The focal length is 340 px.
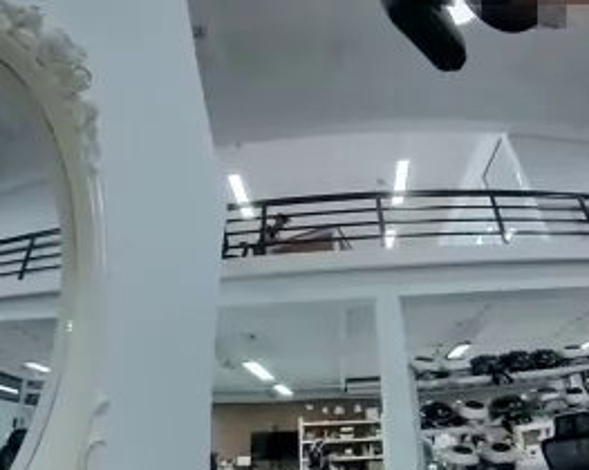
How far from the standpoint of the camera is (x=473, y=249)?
3.136 metres

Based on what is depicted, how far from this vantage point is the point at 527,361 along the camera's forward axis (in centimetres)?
264.2

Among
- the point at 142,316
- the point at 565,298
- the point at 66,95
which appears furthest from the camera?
the point at 565,298

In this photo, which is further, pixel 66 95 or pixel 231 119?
pixel 231 119

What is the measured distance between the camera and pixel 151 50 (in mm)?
728

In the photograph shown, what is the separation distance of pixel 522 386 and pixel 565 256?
1.529m

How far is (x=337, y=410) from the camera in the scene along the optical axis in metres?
5.356

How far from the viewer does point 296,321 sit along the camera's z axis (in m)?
3.403

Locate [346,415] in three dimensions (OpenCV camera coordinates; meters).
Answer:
(0.882, 3.133, 5.261)

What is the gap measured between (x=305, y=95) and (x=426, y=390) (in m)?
3.890

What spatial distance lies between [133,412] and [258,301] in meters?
2.576

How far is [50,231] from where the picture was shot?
3650 mm

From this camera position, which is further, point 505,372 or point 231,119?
point 231,119

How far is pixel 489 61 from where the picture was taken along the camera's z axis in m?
3.956

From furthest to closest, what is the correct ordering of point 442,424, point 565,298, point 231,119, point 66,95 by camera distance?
point 231,119 > point 565,298 > point 442,424 > point 66,95

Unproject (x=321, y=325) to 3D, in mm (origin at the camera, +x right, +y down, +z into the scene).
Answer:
(280, 955, 3454)

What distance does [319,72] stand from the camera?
4.327m

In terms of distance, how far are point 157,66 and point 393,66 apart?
13.613 feet

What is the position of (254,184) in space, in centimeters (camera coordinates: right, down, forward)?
(-62.5, -78.9, 532.4)

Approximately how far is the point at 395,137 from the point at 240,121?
216.6 cm

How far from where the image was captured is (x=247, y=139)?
4.970 metres

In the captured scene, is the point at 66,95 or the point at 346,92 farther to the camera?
the point at 346,92

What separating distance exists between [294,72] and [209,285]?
3.969m
